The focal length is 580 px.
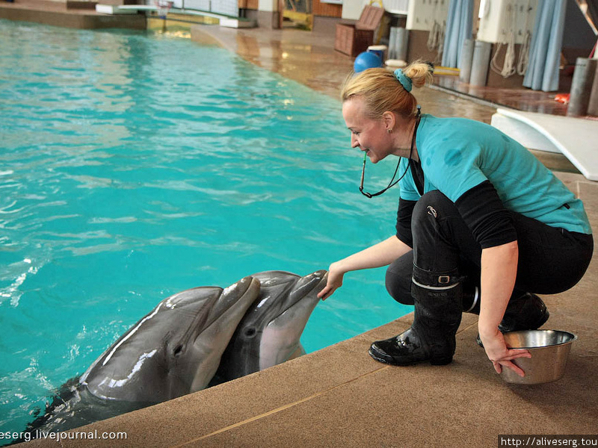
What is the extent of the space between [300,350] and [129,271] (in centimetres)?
232

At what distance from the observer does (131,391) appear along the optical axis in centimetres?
227

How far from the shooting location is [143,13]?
2283cm

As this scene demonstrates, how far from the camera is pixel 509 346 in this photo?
1974 millimetres

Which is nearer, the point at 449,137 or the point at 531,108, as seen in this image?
the point at 449,137

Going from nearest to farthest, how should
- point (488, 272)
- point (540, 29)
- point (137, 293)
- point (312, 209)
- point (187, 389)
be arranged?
point (488, 272) < point (187, 389) < point (137, 293) < point (312, 209) < point (540, 29)

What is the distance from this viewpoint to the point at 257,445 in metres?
1.76

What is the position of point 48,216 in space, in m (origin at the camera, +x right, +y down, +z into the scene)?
(-2.27, -0.06, 5.29)

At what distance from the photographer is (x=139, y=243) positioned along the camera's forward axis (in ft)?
16.2

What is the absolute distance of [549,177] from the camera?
2.06m

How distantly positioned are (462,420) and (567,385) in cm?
49

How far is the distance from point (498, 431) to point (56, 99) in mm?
9061

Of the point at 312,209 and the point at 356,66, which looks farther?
the point at 356,66

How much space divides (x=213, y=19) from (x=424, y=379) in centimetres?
2397

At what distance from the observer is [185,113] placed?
892cm

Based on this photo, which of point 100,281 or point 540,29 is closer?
point 100,281

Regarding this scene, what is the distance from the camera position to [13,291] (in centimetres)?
421

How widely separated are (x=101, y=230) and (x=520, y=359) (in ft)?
13.4

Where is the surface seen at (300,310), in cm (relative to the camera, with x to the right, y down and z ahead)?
(0, 37, 243)

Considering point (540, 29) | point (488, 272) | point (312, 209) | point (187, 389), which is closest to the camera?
point (488, 272)

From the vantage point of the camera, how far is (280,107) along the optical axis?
31.0ft

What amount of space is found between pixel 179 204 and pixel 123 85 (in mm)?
5979

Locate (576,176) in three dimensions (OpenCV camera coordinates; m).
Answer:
(2.23, -0.38, 4.64)
